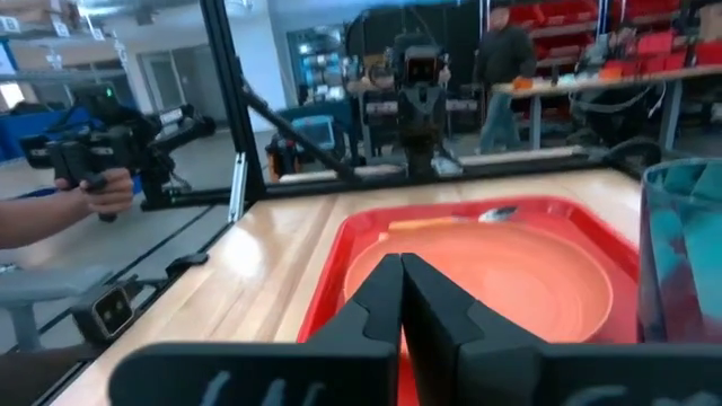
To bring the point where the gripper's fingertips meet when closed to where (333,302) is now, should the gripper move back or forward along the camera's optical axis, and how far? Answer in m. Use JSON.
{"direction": "forward", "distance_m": 0.277}

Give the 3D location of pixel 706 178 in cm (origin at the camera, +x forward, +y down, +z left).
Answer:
(22.3, -1.6, -21.3)

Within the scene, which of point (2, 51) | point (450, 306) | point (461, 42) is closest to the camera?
point (450, 306)

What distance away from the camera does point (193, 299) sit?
442mm

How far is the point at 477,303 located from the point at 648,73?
3714mm

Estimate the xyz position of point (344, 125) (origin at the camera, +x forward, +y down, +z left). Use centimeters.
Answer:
(258.4, -56.0, 12.8)

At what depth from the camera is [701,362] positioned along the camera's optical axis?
3.4 cm

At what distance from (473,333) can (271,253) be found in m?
0.499

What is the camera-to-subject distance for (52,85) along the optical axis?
111.27 inches

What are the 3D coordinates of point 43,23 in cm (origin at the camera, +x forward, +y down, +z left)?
(239.4, -120.6, 212.2)

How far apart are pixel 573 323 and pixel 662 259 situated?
0.127 m

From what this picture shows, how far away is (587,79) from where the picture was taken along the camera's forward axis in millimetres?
2982

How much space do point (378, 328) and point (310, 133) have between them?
244.1 cm

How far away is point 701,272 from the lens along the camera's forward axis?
0.188m

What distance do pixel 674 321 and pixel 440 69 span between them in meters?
0.465

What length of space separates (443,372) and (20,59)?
3.759 metres

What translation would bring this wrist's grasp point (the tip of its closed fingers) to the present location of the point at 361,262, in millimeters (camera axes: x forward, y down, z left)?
(295, 45, 12)

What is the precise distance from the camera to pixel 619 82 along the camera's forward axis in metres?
2.904

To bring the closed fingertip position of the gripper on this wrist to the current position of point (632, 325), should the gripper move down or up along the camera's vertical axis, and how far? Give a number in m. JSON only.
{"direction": "down", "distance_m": 0.083}

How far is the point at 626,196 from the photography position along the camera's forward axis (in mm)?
561

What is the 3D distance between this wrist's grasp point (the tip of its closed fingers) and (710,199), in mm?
234

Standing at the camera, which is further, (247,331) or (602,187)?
(602,187)

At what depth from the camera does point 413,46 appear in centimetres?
57.5

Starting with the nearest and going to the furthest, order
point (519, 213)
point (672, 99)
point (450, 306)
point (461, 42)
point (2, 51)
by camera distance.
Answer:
point (450, 306), point (519, 213), point (2, 51), point (672, 99), point (461, 42)

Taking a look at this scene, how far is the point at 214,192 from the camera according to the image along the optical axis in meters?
0.802

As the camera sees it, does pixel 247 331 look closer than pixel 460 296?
No

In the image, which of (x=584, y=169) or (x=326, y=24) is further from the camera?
(x=326, y=24)
